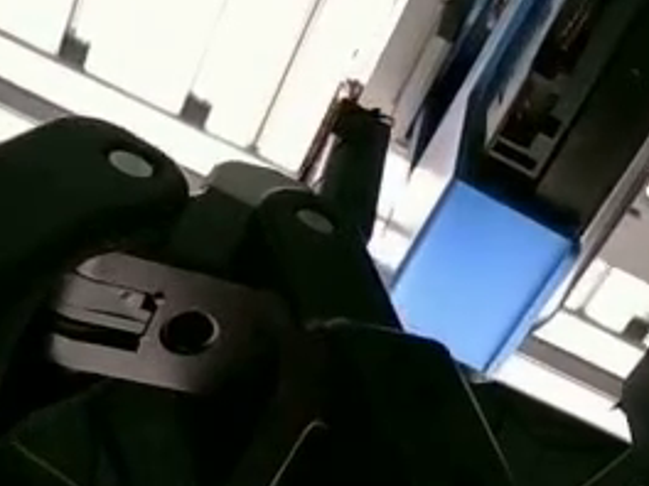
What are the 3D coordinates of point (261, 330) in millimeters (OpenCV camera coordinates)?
(-6, 9, 103)

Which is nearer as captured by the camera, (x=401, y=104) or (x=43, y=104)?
(x=401, y=104)

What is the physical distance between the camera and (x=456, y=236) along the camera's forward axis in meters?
0.14

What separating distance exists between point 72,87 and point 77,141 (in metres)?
0.21

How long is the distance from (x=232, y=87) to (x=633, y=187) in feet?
0.60

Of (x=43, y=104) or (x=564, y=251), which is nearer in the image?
(x=564, y=251)

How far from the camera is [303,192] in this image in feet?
0.39

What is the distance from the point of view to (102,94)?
1.016 ft

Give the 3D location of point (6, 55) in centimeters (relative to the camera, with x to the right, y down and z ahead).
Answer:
(-9.4, -5.6, 30.9)

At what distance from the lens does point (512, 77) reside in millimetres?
138

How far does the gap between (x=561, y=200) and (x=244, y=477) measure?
67 millimetres

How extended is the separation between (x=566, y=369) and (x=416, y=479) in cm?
26.2

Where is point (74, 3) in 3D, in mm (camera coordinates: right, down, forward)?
(-71, -69, 299)

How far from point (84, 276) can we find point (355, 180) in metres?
0.04

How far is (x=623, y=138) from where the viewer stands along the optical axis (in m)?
0.13

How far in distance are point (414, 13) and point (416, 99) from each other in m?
0.03

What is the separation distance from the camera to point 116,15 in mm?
298

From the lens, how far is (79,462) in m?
1.38

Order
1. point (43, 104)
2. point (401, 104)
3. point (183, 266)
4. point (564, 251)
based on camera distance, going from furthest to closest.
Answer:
point (43, 104) → point (401, 104) → point (564, 251) → point (183, 266)

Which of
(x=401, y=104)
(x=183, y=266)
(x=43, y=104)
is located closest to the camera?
(x=183, y=266)

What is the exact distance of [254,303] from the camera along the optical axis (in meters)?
0.10

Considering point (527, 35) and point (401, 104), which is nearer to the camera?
point (527, 35)

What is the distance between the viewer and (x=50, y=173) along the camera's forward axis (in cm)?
10.0
